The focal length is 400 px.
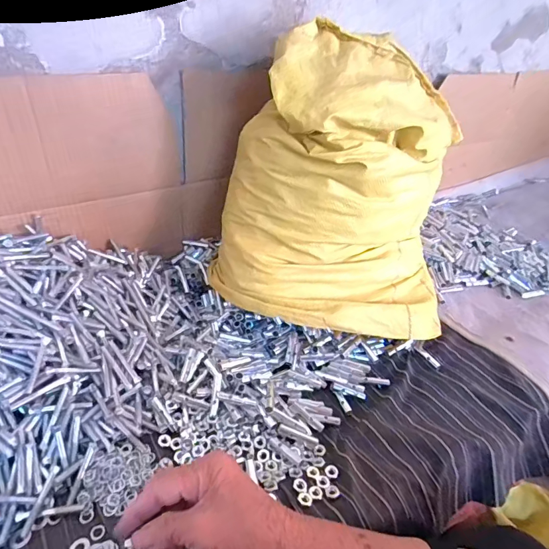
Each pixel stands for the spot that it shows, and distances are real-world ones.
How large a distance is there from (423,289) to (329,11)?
1.420 feet

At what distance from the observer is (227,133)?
0.584m

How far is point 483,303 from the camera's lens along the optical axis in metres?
0.695

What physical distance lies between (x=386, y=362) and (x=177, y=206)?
0.391m

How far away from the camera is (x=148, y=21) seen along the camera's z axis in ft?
1.557

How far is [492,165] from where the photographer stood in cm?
99.7

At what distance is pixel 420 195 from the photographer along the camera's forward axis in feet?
1.727

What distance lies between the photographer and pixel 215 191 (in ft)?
2.100

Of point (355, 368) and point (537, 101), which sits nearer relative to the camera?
point (355, 368)

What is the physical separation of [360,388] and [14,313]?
1.356 feet

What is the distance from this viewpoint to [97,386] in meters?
0.439

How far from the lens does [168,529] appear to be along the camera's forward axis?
0.293 metres

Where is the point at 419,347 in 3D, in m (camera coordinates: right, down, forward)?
(0.211, 0.106, 0.580)

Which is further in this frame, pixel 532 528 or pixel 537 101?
pixel 537 101

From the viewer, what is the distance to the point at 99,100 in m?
0.489

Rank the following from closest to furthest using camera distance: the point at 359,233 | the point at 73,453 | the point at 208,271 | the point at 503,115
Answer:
the point at 73,453 < the point at 359,233 < the point at 208,271 < the point at 503,115

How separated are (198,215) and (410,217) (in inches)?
12.97

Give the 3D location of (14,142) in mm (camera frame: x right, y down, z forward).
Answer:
(-298, -152, 458)

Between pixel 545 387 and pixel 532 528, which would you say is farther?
pixel 532 528

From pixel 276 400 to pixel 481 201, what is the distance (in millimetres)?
828

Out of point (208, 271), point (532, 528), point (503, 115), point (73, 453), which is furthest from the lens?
point (503, 115)

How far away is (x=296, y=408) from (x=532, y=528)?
53.3 centimetres

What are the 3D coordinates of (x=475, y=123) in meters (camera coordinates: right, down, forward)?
(0.474, -0.355, 0.939)
